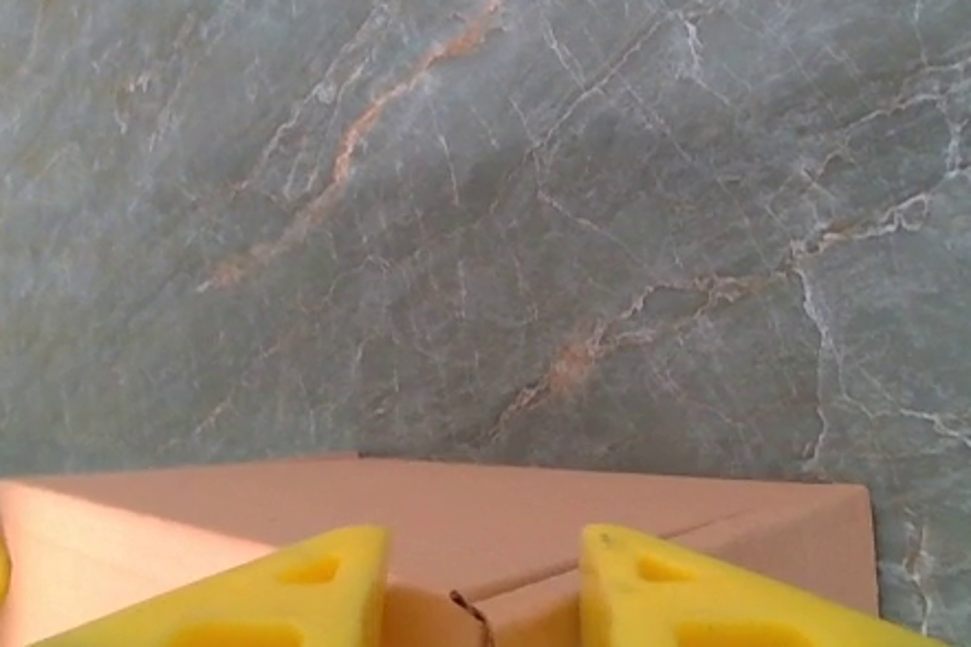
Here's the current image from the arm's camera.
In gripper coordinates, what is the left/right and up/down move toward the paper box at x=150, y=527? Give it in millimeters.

It's 53 mm to the left and 26 mm down.

